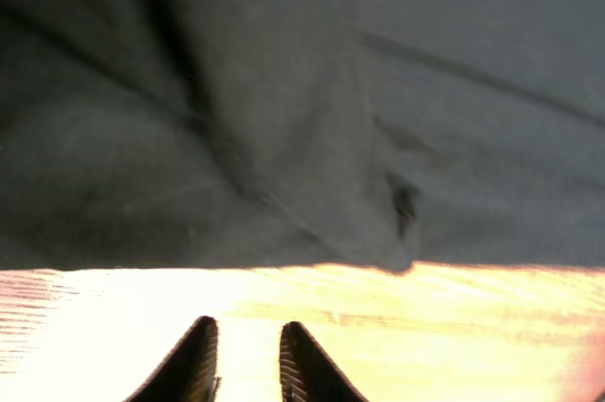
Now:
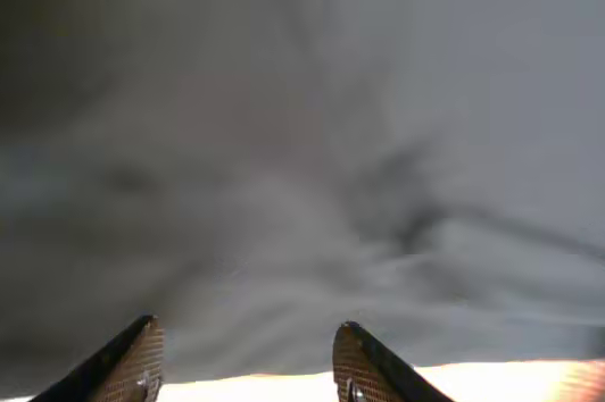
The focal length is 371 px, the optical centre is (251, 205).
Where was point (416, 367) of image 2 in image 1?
[504, 266]
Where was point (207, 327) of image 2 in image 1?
[317, 205]
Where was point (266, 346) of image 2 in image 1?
[367, 229]
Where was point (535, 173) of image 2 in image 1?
out of view
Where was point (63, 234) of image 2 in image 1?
[202, 104]
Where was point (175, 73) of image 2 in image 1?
out of view
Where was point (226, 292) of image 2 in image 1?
[335, 171]
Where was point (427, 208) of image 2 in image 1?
[523, 93]
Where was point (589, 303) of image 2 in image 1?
out of view
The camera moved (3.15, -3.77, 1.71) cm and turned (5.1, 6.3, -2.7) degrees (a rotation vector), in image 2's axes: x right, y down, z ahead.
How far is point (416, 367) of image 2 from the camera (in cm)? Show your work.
Same point in image 1: (504, 266)
Lens distortion: small
Corrected for the turn = (504, 266) rotated by (-5.1, -6.3, 2.7) degrees = (449, 306)
Shift in y = 306 - 367 = -61 px
Pixels from centre = 306 - 205 = 101 px
Depth = (focal length * move down - pixels from centre * move ahead) / shift = (371 * (-3.77) - 101 * 1.71) / (-61) = (-1398.67 - 172.71) / (-61) = -1571.38 / (-61) = 25.8 cm
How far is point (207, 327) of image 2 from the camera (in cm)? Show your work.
Same point in image 1: (317, 205)
Lens distortion: small
Corrected for the turn = (317, 205) rotated by (-5.1, -6.3, 2.7) degrees = (275, 240)
Shift in y = 240 - 327 = -87 px
Pixels from centre = 240 - 205 = 35 px
Depth = (focal length * move down - pixels from centre * move ahead) / shift = (371 * (-3.77) - 35 * 1.71) / (-87) = (-1398.67 - 59.85) / (-87) = -1458.52 / (-87) = 16.8 cm
